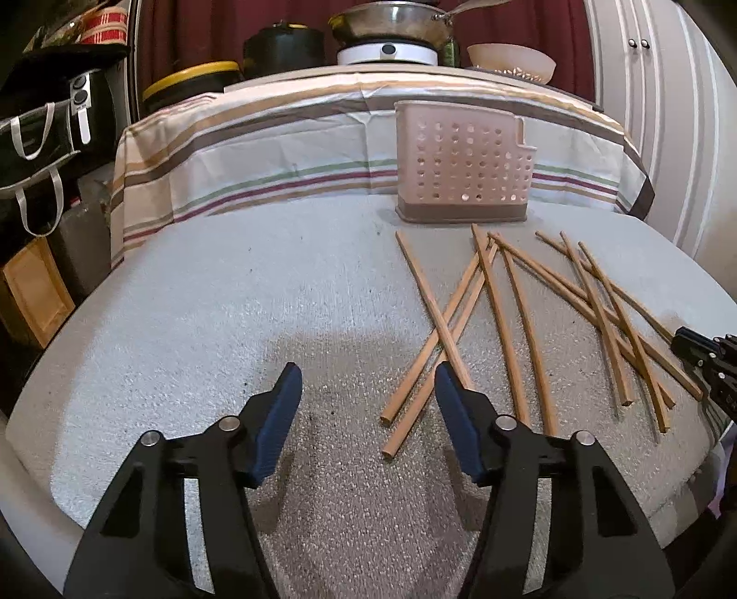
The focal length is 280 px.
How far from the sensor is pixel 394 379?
0.497ft

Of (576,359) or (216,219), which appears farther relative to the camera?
(216,219)

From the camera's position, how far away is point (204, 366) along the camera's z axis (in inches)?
6.24

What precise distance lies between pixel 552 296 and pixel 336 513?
0.725 ft

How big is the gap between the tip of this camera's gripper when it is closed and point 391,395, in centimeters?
2.4

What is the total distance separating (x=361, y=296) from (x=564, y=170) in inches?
22.75

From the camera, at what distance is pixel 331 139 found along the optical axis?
0.454m

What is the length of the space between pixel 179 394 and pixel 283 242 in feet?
0.667

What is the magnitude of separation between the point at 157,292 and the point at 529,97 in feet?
2.231

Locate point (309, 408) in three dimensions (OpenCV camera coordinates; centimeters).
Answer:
(-3.1, 5.7, 13.7)

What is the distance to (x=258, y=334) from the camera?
0.599 ft

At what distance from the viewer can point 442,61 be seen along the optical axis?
667mm

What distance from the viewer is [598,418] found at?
4.42 inches

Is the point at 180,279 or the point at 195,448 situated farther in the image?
the point at 180,279

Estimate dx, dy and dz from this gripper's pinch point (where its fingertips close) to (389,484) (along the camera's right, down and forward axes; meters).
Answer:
(0.009, 0.046, -0.027)

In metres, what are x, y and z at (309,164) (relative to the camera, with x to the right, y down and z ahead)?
(-0.111, -0.249, 0.481)

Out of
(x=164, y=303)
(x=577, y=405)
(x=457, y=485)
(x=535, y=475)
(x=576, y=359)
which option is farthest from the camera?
(x=164, y=303)

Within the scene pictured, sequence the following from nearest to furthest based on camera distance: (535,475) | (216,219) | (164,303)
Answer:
(535,475)
(164,303)
(216,219)

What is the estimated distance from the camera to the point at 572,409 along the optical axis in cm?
12.1

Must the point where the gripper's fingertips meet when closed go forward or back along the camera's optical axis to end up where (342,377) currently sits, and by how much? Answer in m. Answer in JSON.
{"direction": "forward", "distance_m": 0.023}

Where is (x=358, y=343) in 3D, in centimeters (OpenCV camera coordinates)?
(-0.7, 2.8, 17.5)

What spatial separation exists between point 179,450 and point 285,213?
360 millimetres

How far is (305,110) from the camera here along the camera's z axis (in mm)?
419

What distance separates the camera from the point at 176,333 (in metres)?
0.183

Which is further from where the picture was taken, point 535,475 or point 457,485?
point 457,485

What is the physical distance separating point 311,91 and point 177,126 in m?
0.308

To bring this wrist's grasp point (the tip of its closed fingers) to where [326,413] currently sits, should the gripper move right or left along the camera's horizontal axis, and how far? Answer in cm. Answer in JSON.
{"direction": "left", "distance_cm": 2.1}
